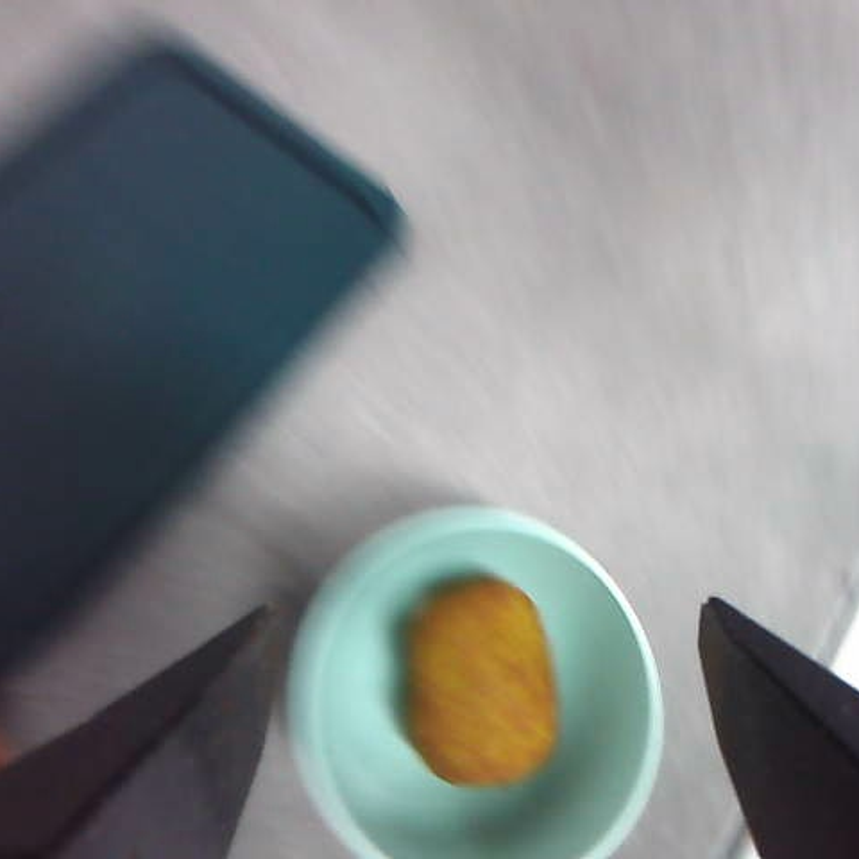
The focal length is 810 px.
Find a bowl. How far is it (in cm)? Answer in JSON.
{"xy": [335, 698], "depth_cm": 29.6}
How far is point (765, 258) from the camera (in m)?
0.42
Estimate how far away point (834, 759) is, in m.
0.08
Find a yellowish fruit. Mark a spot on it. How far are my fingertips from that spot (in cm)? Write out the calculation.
Where the fingertips would meet: pixel (499, 625), depth ≈ 12.3 cm
Yellowish fruit: pixel (480, 680), depth ≈ 28.1 cm
Forward = object depth - fingertip depth = 28.1 - 12.3 = 15.8 cm
Right of the fingertips ≈ -0.5 cm
Down from the fingertips ≈ 5.7 cm
Straight-line distance = sqrt(forward^2 + right^2 + down^2) = sqrt(15.8^2 + (-0.5)^2 + 5.7^2) = 16.8 cm
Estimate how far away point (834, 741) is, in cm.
8.2
